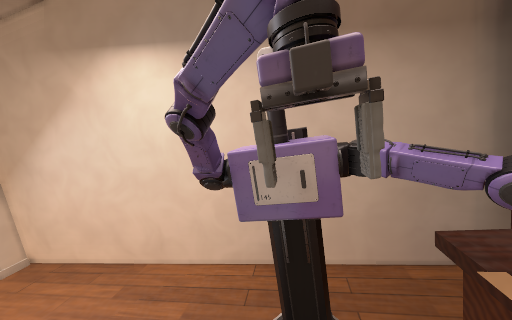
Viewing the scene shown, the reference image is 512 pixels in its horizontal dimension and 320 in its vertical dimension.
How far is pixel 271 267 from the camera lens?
1704 millimetres

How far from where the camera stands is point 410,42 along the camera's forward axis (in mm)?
1253

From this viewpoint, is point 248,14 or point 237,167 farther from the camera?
point 237,167

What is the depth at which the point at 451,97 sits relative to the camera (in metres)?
1.260

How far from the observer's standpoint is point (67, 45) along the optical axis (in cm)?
178.5

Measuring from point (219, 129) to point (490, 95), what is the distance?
1867mm

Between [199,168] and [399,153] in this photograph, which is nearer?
[399,153]

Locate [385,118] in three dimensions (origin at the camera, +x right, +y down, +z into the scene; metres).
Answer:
(0.927, -0.297, 1.358)

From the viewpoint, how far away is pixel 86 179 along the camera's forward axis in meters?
2.022

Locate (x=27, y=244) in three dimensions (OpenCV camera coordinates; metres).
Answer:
(-2.896, 1.071, 2.405)

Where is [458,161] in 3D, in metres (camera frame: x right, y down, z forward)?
(0.431, 0.003, 0.404)

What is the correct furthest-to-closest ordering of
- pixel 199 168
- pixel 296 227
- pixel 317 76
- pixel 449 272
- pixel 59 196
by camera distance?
1. pixel 59 196
2. pixel 449 272
3. pixel 296 227
4. pixel 199 168
5. pixel 317 76

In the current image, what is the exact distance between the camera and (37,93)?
6.417ft

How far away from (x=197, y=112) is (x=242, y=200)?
1.121ft

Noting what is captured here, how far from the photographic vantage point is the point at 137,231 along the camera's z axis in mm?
2004

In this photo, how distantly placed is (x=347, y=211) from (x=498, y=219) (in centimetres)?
97.8

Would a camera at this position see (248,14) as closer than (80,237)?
Yes

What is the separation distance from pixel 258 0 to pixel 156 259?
2436 mm

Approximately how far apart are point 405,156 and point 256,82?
1247 millimetres

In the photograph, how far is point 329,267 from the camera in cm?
159.9

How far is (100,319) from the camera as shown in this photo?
4.726 feet

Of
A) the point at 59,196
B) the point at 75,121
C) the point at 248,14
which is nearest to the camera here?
the point at 248,14

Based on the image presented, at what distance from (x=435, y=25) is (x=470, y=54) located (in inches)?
11.23
